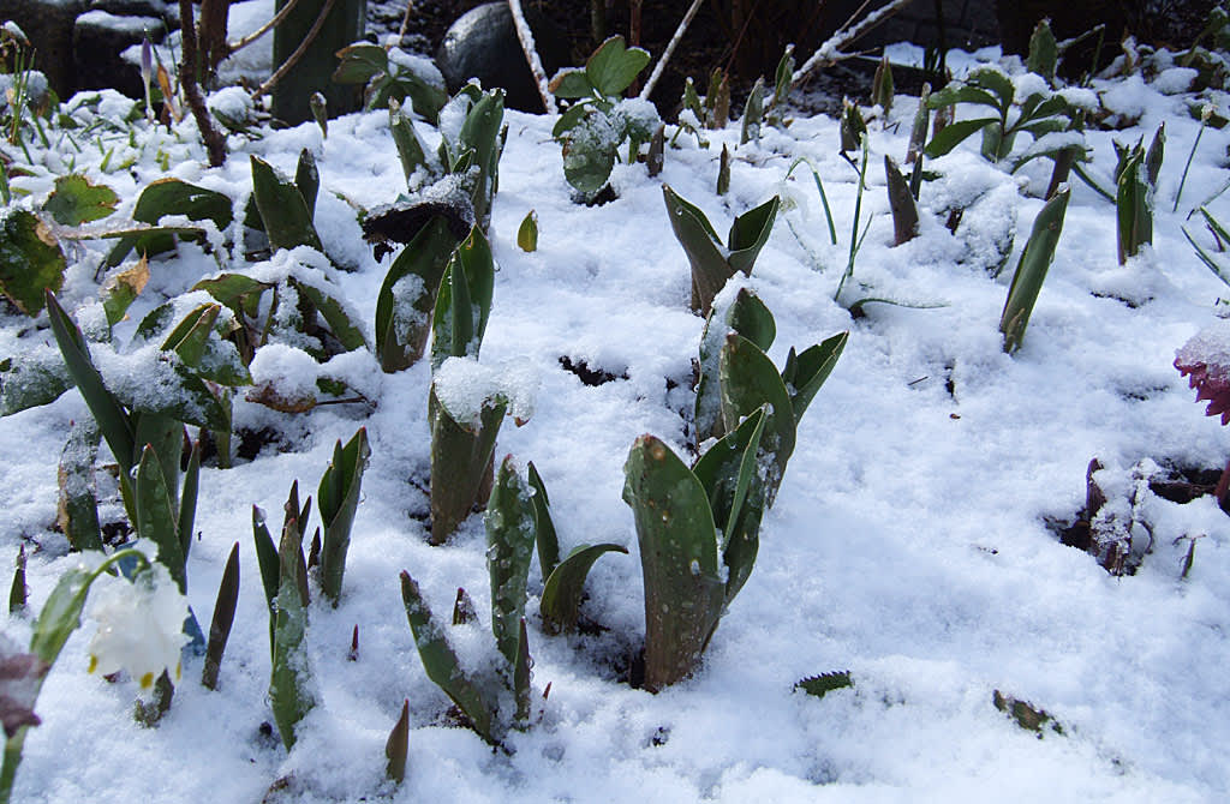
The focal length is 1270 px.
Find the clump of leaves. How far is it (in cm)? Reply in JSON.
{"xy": [716, 499], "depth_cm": 42.0}
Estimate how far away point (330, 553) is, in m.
0.42
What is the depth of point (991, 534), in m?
0.48
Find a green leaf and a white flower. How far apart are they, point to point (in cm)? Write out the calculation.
Green leaf: at (673, 561), depth ≈ 39.4 cm
White flower: at (138, 624), depth ≈ 28.5 cm
Offset in the image plane ≈ 12.5 cm
Depth offset = 39.4 - 28.5 = 10.9 cm
Straight-line distance = √(offset in the image plane² + depth offset²) = √(12.5² + 10.9²) = 16.6 cm
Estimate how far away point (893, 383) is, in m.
0.56
